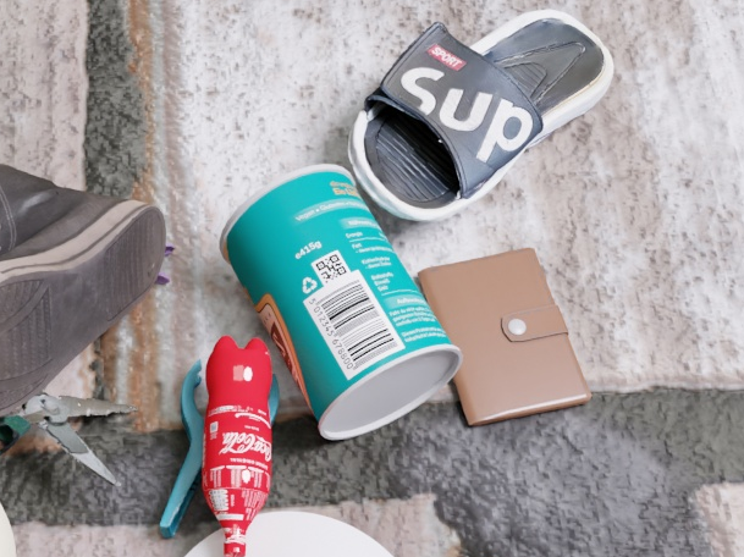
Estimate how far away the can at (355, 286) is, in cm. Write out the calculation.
Edge pixels: (265, 191), (404, 415)
Actual size parallel to the image plane ≈ 16.8 cm
Size in pixels = √((404 − 265)² + (415 − 191)²) = 264 px
Focal length ≈ 1120 px
Distance = focal length × actual size / size in pixels = 1120 × 16.8 / 264 = 71.3 cm
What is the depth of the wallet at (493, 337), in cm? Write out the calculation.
Edge pixels: (480, 257), (533, 414)
Actual size parallel to the image plane ≈ 11.2 cm
Size in pixels = √((533 − 480)² + (414 − 257)²) = 166 px
Distance = focal length × actual size / size in pixels = 1120 × 11.2 / 166 = 75.6 cm
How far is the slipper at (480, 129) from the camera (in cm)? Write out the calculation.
Edge pixels: (363, 189), (576, 19)
Actual size parallel to the image plane ≈ 19.0 cm
Size in pixels = √((576 − 363)² + (189 − 19)²) = 273 px
Distance = focal length × actual size / size in pixels = 1120 × 19.0 / 273 = 77.9 cm
